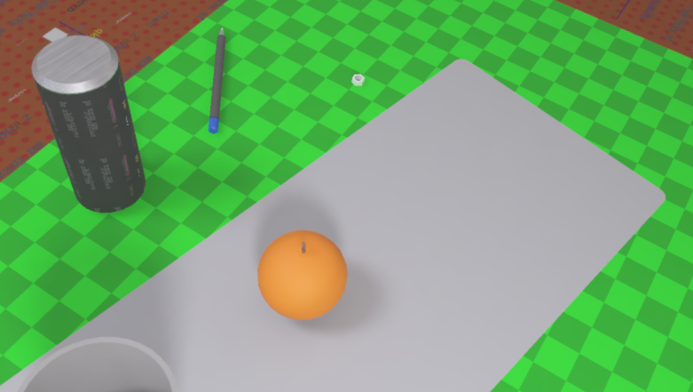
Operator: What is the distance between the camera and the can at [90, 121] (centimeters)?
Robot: That's 48.7 cm.
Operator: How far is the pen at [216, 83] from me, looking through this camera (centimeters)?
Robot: That's 64.9 cm.
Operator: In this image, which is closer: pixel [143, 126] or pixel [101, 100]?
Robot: Going with pixel [101, 100].
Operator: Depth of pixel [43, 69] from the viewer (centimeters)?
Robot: I'd estimate 46.9 cm.
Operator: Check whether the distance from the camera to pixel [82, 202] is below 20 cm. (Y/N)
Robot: N
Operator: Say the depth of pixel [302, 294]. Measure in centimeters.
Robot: Roughly 48.6 cm.
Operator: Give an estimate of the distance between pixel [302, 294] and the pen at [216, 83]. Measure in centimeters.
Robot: It comes to 24.4 cm.
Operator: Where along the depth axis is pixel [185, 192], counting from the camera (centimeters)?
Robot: Pixel [185, 192] sits about 58.6 cm away.
